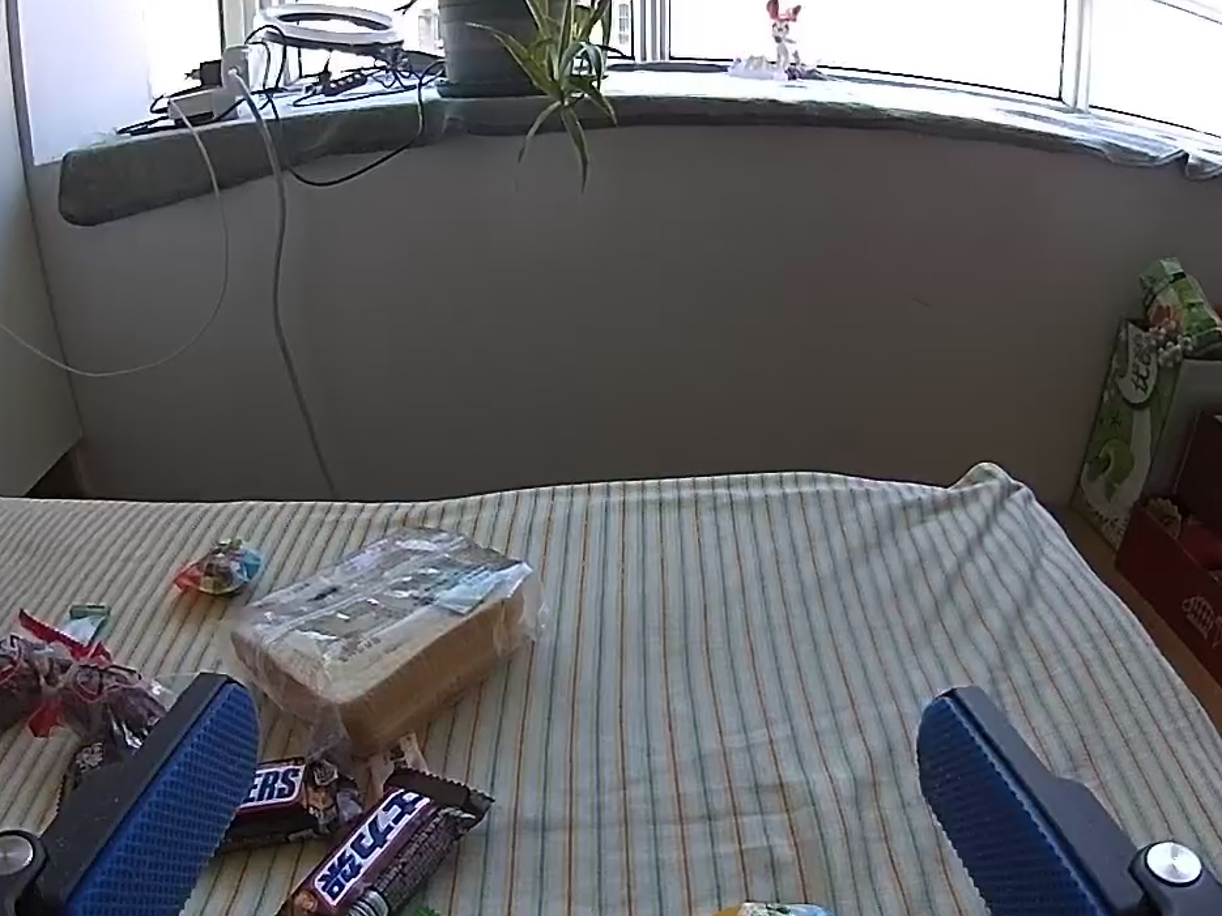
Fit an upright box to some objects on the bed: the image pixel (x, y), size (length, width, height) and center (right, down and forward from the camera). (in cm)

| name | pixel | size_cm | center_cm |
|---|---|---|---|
| plastic wrapped bread package | [365, 648] | [10.8, 7.5, 4.1] | [-9.1, 7.2, 30.8] |

